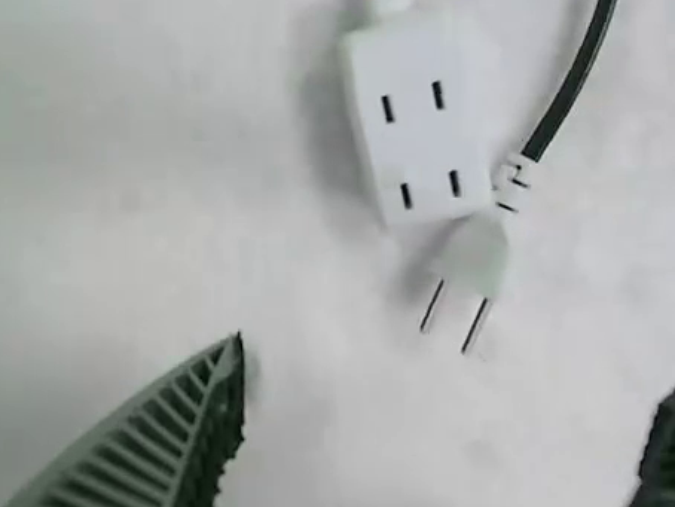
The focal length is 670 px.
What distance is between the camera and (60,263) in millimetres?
205

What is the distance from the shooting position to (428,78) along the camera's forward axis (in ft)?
0.570

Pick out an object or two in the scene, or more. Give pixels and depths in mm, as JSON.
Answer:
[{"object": "white two-prong plug", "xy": [479, 250], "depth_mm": 205}, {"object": "white bench", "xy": [34, 101], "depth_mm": 189}, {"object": "white outlet socket", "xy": [412, 116], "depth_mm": 177}]

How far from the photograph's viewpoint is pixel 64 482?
87 millimetres

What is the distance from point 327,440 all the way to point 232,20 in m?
0.139

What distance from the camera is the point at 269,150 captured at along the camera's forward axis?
195 millimetres

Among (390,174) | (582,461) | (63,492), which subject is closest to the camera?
(63,492)

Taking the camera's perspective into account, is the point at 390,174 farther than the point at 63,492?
Yes

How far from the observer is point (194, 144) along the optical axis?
19.4 centimetres

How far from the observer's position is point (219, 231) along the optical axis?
0.203 meters

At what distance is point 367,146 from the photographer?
0.180 m

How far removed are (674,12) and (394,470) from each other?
0.163 meters

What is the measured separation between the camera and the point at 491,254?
20.5 cm

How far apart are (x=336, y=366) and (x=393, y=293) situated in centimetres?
3.1

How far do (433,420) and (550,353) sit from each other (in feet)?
0.143

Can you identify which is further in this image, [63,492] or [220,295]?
[220,295]

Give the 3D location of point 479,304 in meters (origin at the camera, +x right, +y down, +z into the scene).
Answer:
(0.044, 0.016, 0.213)

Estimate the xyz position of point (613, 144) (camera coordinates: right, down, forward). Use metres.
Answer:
(0.078, -0.031, 0.197)
